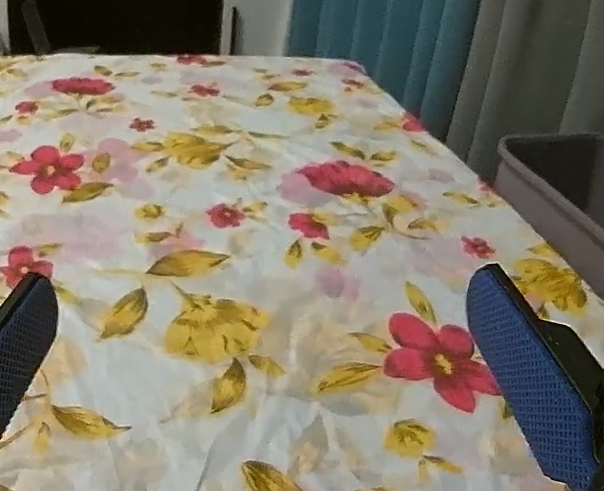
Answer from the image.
Where along the depth axis is the floral sheet @ (185, 239), counting from the camera, in mm? No need to be exact.
372 mm

Hey, which is nearer the camera, the surface at (138, 46) or the surface at (120, 162)?
the surface at (120, 162)

Along the viewing direction, how far away is the surface at (477, 99), in mm? No need to be exact.
702 mm

What's farther from the viewpoint: the surface at (100, 10) or the surface at (510, 444)?
the surface at (100, 10)

How far does the camera sit from the surface at (384, 417), in mm? No need to be exact.
273 mm

does the surface at (76, 137) sit further than 200 mm away from the lens
yes

